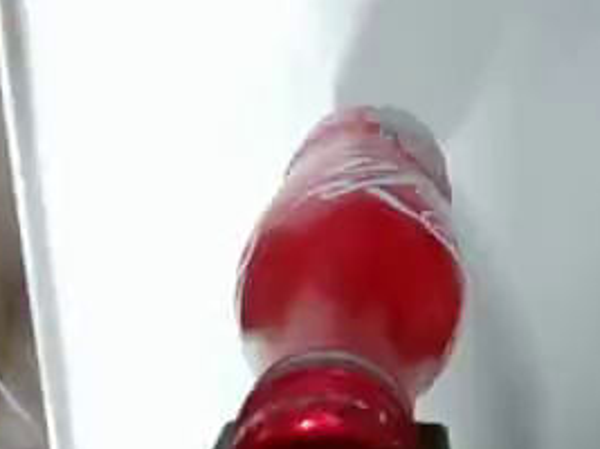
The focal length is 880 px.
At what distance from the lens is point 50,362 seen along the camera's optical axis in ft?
1.226

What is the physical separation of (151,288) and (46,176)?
0.061 metres

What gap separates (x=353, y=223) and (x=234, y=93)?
157 millimetres

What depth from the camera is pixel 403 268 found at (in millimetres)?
179

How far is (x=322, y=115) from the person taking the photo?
329 mm

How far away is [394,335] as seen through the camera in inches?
6.65

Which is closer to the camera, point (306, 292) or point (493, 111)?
point (306, 292)

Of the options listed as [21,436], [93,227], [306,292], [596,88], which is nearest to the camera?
[306,292]

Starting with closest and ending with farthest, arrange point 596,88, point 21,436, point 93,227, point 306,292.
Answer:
1. point 306,292
2. point 596,88
3. point 93,227
4. point 21,436

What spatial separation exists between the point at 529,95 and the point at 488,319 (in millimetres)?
96

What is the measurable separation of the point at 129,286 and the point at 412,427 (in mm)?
243

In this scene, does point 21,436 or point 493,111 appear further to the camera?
point 21,436

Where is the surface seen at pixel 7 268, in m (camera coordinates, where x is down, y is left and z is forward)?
(0.017, 0.117, 0.366)

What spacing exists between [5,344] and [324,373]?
276mm

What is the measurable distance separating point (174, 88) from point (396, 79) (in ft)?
0.272

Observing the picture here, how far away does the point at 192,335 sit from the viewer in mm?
370

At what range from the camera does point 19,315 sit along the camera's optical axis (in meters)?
0.375

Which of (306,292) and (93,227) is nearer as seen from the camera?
(306,292)

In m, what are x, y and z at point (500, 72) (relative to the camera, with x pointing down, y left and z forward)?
(-0.057, -0.075, 0.318)

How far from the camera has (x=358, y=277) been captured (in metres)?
0.175

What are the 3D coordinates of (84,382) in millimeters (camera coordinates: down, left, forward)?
(67, 90, 383)

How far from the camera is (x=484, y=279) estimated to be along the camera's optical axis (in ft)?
1.154

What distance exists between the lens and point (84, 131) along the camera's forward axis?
33.9 centimetres
